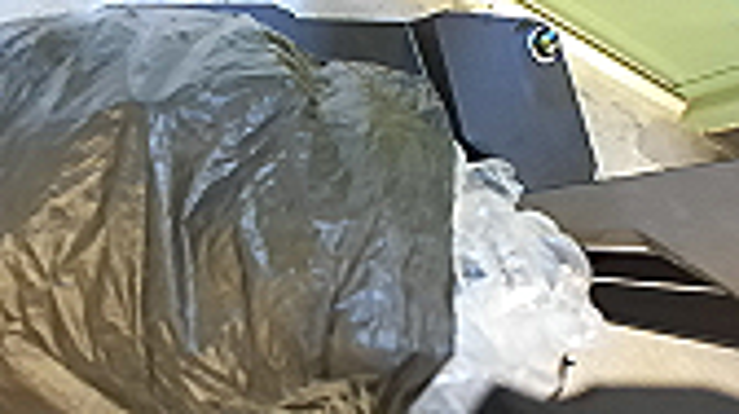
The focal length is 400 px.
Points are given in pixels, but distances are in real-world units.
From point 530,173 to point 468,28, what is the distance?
0.23 m

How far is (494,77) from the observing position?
56.7 centimetres

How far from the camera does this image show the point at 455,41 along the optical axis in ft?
1.83

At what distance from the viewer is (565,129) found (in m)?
0.60

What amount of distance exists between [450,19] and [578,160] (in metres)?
0.28

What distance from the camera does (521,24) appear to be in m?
0.61

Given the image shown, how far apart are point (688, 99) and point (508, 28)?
2.829 feet

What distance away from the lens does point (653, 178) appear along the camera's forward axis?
19.3cm

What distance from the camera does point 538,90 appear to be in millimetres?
594

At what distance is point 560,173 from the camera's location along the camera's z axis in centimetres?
58.3

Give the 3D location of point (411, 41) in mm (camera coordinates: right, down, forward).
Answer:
(59, -233, 561)

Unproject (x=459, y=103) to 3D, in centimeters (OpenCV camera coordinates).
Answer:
(12.2, -14.0, 53.9)

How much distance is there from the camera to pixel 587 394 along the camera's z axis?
12.5 centimetres

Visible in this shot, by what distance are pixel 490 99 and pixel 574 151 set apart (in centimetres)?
16.0

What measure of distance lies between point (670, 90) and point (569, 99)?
2.336 ft

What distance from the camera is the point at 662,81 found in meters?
1.08

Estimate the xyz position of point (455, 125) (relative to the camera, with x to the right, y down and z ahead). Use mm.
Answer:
(116, -111, 541)

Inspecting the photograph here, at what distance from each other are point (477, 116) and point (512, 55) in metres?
0.13
